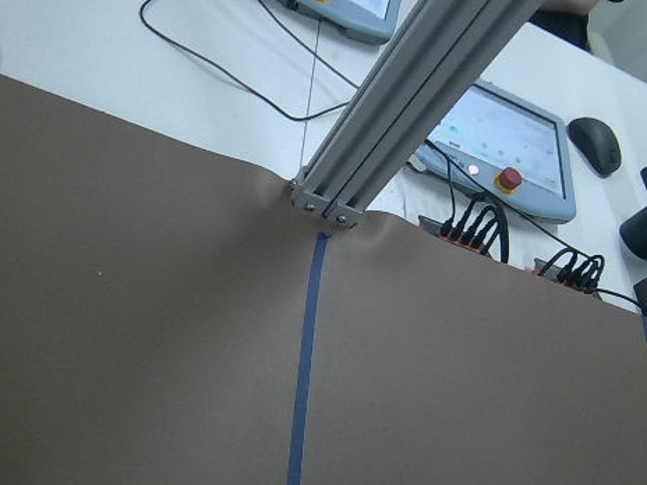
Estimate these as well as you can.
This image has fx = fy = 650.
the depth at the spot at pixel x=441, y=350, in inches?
22.7 in

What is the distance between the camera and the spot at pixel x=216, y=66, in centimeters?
81.3 cm

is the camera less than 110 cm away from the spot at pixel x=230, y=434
yes

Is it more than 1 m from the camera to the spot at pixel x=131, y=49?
no

